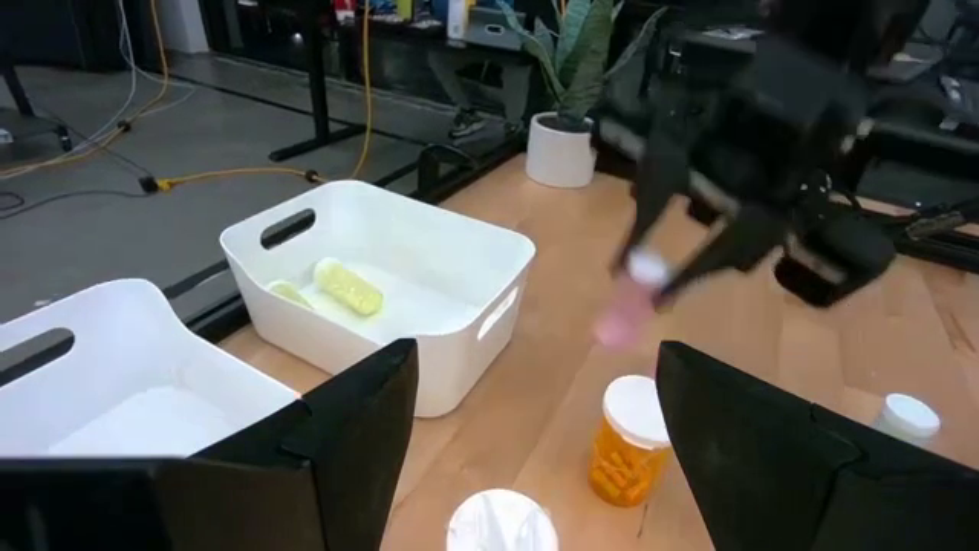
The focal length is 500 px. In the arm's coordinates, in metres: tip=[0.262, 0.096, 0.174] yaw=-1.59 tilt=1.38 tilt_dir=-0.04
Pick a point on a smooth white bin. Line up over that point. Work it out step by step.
Smooth white bin: pixel (447, 262)
Spot straight below the gripper: below the picture
Error right in the picture ≈ -0.034 m
Error up in the picture ≈ 0.279 m
Picture right, in the arm's axes = (cos(yaw), sin(yaw)) = (cos(-1.59), sin(-1.59)) = (-0.019, -1.000)
Picture up, in the arm's axes = (-sin(yaw), cos(yaw)) = (1.000, -0.019)
Move = error right × picture right + error up × picture up = -0.034 × (-0.019, -1.000) + 0.279 × (1.000, -0.019) = (0.280, 0.029) m
Goal = tip + move = (0.262, 0.096) + (0.280, 0.029) = (0.542, 0.125) m
Length of the move = √(0.280² + 0.029²) = 0.281 m
Lined up already (within 0.02 m)? 0.281 ≥ 0.02, so no
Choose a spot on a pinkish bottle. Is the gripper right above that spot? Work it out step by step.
Pinkish bottle: pixel (644, 276)
Spot straight below the gripper: below the picture
Error right in the picture ≈ 0.076 m
Error up in the picture ≈ 0.144 m
Picture right, in the arm's axes = (cos(yaw), sin(yaw)) = (cos(-1.59), sin(-1.59)) = (-0.019, -1.000)
Picture up, in the arm's axes = (-sin(yaw), cos(yaw)) = (1.000, -0.019)
Move = error right × picture right + error up × picture up = 0.076 × (-0.019, -1.000) + 0.144 × (1.000, -0.019) = (0.143, -0.079) m
Goal = tip + move = (0.262, 0.096) + (0.143, -0.079) = (0.405, 0.017) m
Length of the move = √(0.143² + (-0.079)²) = 0.163 m
Lined up (within 0.02 m)? 0.163 ≥ 0.02, so no
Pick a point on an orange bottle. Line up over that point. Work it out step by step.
Orange bottle: pixel (634, 450)
Spot straight below the gripper: below the picture
Error right in the picture ≈ 0.077 m
Error up in the picture ≈ 0.089 m
Picture right, in the arm's axes = (cos(yaw), sin(yaw)) = (cos(-1.59), sin(-1.59)) = (-0.019, -1.000)
Picture up, in the arm's axes = (-sin(yaw), cos(yaw)) = (1.000, -0.019)
Move = error right × picture right + error up × picture up = 0.077 × (-0.019, -1.000) + 0.089 × (1.000, -0.019) = (0.088, -0.079) m
Goal = tip + move = (0.262, 0.096) + (0.088, -0.079) = (0.350, 0.017) m
Length of the move = √(0.088² + (-0.079)²) = 0.118 m
Lined up already (within 0.02 m)? 0.118 ≥ 0.02, so no
